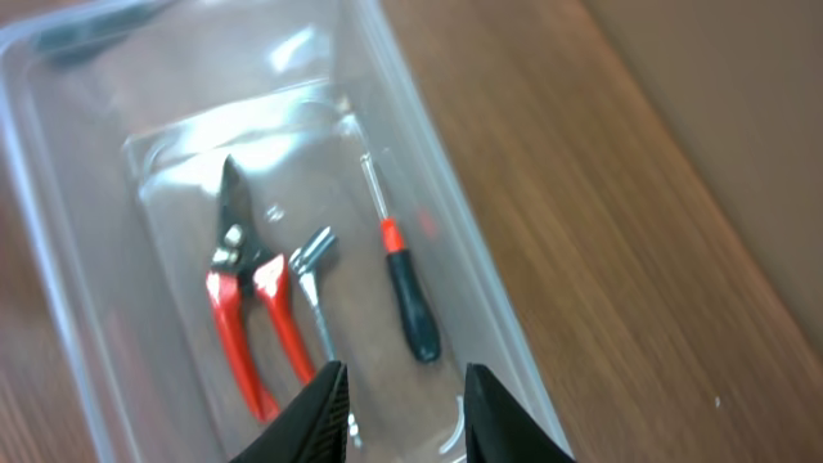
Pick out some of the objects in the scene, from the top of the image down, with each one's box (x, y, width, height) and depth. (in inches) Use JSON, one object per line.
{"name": "clear plastic bin", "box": [0, 0, 568, 462], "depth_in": 11.2}
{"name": "black and red screwdriver", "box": [360, 153, 81, 210], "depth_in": 10.8}
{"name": "red handled pruning shears", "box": [206, 157, 109, 265], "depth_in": 10.6}
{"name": "small metal hammer", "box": [289, 226, 74, 223], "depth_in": 11.3}

